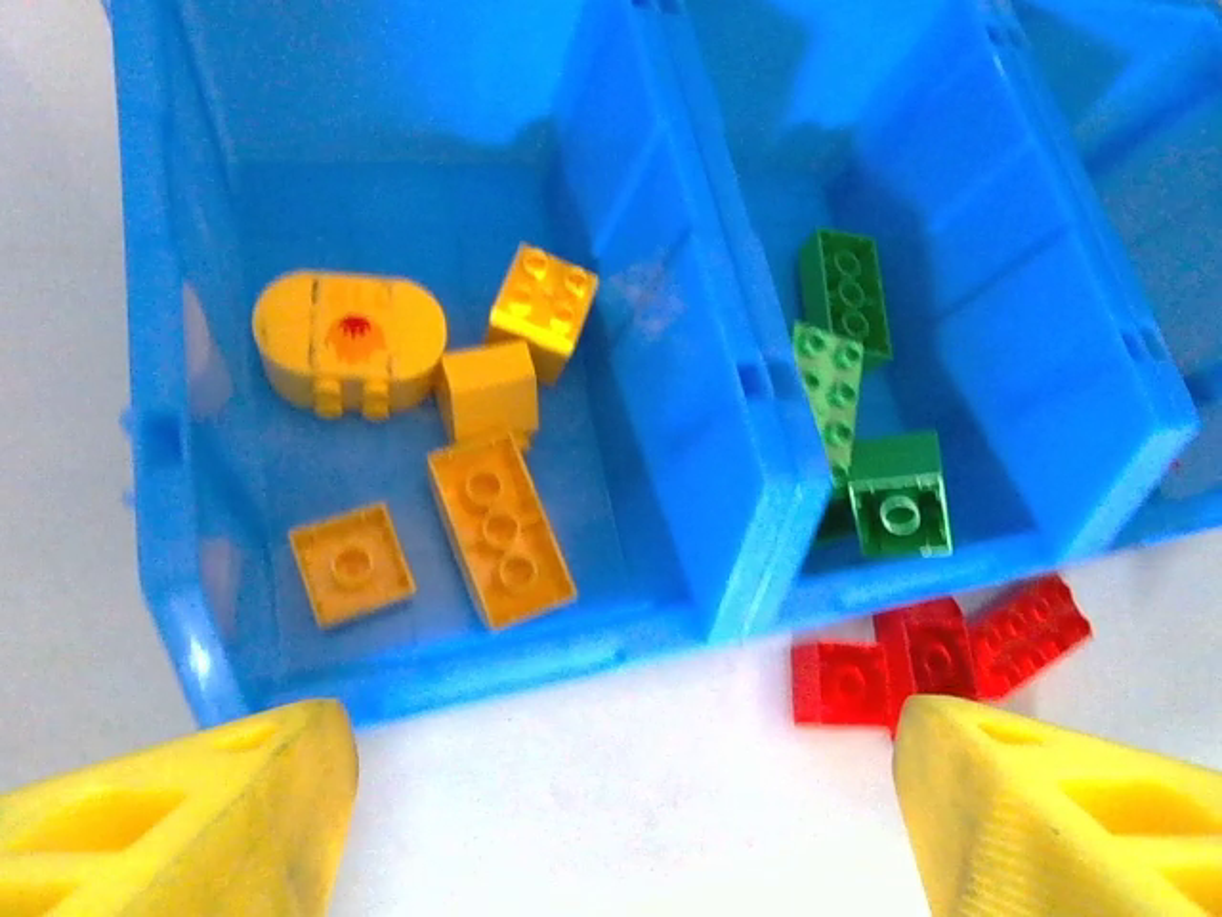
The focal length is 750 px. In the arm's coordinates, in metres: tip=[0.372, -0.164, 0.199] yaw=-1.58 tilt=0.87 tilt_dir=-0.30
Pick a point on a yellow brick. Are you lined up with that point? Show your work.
Yellow brick: at (499, 526)
Spot straight below the gripper: (453, 748)
Offset right in the image ~ 0.008 m
Offset up in the image ~ 0.072 m
Image right, in the arm's axes = (cos(yaw), sin(yaw)) = (cos(-1.58), sin(-1.58)) = (-0.009, -1.000)
Image up, in the arm's axes = (-sin(yaw), cos(yaw)) = (1.000, -0.009)
Move = offset right * image right + offset up * image up = 0.008 * (-0.009, -1.000) + 0.072 * (1.000, -0.009) = (0.072, -0.009) m
New position = tip + move = (0.372, -0.164) + (0.072, -0.009) = (0.444, -0.173) m
Length of the move = sqrt(0.072**2 + (-0.009)**2) = 0.073 m
Lined up (within 0.02 m)? 0.073 >= 0.02, so no
